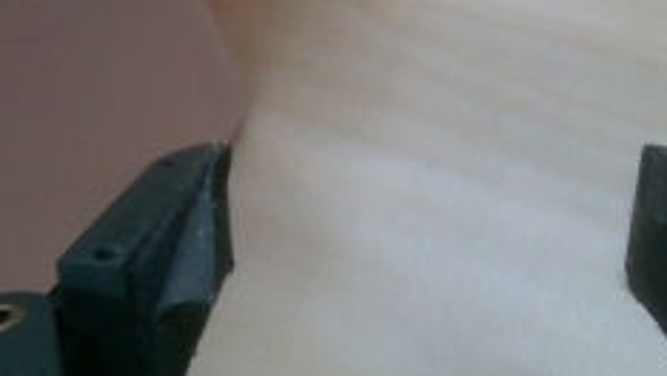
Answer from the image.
### Camera-wise, the surface at column 169, row 121 or the surface at column 306, row 166, which is closer? Format: JSON
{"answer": "surface at column 169, row 121"}

### Which is further off, the surface at column 500, row 7 or the surface at column 543, row 263? Format: JSON
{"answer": "surface at column 500, row 7"}

### Tell me the distance between the surface at column 252, row 141 and the surface at column 323, row 41. I need it in mm. Format: JSON
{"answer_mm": 44}

### What's the camera depth reading for the surface at column 283, row 143? I need it in mm. Format: JSON
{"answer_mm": 201}

### So how far away from us is the surface at column 252, row 141 in this picture? I need it in mm. Format: JSON
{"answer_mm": 203}

### For this image, determine the depth of the surface at column 323, row 41. I need it in mm. Format: JSON
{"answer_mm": 214}

